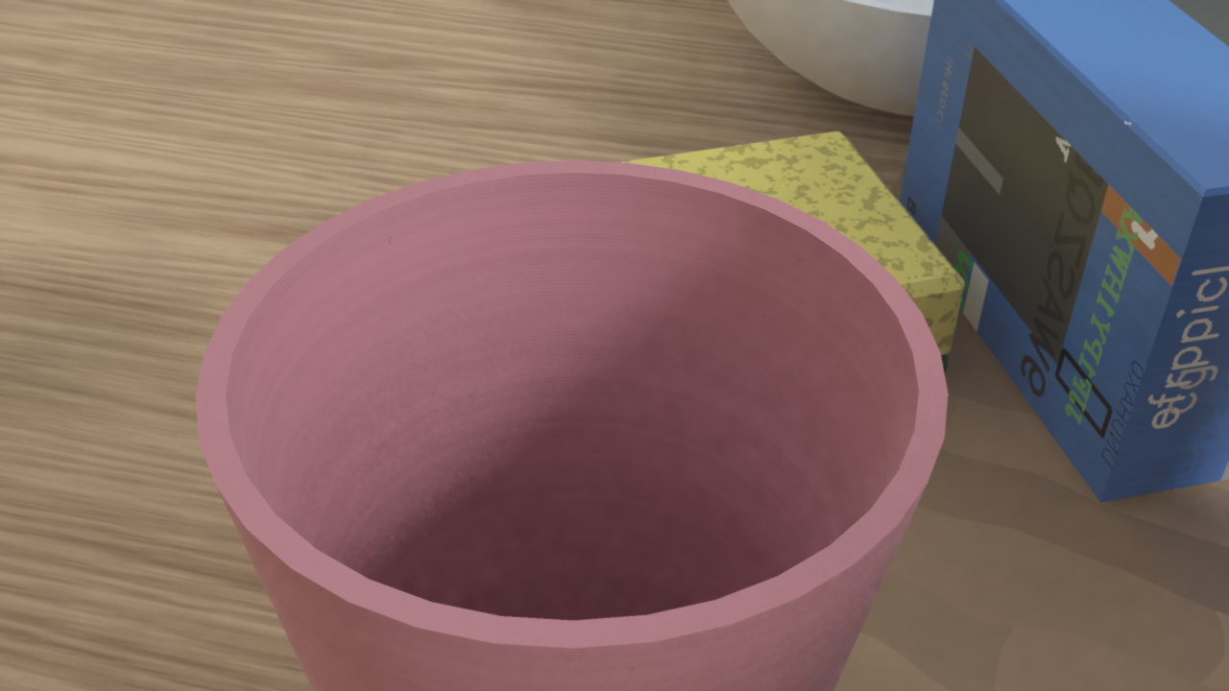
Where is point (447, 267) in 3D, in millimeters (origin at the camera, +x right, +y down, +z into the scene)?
(-22, -10, 177)

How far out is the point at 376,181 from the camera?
32.5 cm

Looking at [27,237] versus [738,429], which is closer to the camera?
[738,429]

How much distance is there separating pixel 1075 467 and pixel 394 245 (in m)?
0.141

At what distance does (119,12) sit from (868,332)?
0.305m

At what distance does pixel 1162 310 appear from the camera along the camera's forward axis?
21.6 centimetres

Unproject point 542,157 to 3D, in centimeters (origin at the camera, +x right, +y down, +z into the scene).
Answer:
(-1.7, -4.6, 33.4)

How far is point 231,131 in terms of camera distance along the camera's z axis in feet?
1.123

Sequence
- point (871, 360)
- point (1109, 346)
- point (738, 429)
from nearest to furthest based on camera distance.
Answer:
point (871, 360)
point (738, 429)
point (1109, 346)

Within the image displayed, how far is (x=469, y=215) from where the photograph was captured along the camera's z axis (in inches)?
6.90

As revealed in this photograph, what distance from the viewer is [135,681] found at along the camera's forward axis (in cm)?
21.2

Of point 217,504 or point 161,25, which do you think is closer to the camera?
point 217,504

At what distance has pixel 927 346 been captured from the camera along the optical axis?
0.149m

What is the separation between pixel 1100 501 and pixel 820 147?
9.4cm

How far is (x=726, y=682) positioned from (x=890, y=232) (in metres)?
0.153

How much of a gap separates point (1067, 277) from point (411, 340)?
0.411 feet

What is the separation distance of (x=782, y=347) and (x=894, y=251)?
0.092 meters

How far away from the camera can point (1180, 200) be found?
0.208m

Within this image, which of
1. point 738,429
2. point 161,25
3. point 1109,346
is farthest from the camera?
point 161,25

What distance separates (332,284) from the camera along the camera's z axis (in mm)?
166

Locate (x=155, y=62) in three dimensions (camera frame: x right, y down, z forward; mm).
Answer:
(-124, -76, 370)

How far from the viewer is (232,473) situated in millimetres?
132

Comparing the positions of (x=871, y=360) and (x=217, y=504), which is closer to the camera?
(x=871, y=360)
